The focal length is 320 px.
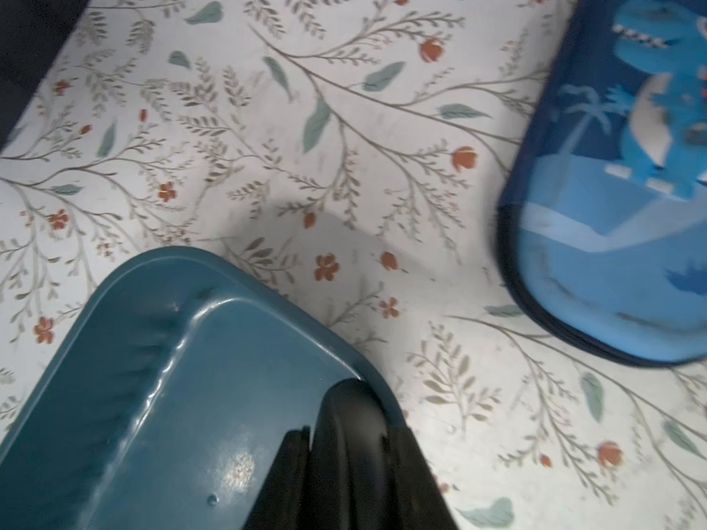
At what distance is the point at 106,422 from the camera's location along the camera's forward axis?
0.194 meters

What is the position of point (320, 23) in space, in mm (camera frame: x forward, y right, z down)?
(227, -24, -160)

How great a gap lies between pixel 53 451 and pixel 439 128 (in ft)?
0.920

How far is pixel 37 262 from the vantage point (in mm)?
229

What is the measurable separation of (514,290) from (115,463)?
0.263 metres

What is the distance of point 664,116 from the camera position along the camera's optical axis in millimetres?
149

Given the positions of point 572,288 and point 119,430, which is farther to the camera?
point 119,430

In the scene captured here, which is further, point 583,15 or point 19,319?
point 19,319

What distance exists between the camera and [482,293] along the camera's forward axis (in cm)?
18.6

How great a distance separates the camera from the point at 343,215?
20.4 centimetres

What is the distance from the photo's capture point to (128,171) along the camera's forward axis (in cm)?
23.1

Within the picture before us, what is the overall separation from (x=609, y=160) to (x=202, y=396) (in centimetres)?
25.2

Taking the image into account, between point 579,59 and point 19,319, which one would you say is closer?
point 579,59

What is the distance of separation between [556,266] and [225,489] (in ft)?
0.703

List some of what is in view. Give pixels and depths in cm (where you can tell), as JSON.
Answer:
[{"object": "black mouse", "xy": [351, 408]}, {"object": "blue dinosaur case", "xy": [655, 174], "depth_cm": 15.0}]

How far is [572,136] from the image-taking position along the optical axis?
158 mm

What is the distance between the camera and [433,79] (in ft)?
0.686

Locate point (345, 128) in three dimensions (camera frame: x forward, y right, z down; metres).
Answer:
(0.213, -0.005, -0.084)
